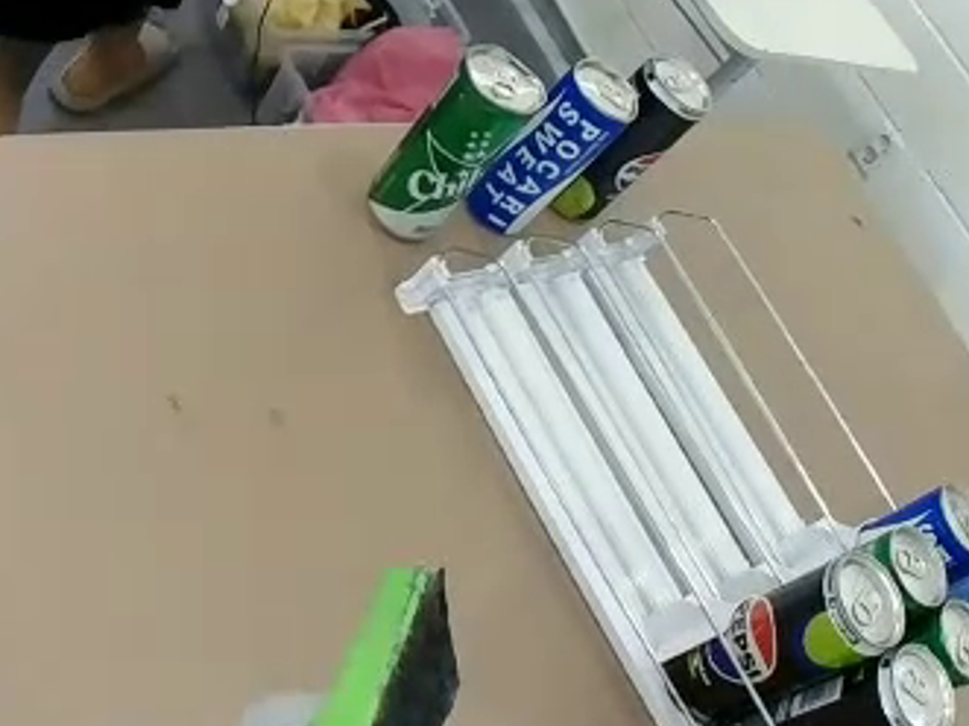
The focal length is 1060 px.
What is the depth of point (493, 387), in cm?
62.8
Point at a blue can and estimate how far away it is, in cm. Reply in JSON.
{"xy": [586, 115], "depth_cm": 65.5}
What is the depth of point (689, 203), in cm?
90.9
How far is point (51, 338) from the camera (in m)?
0.473
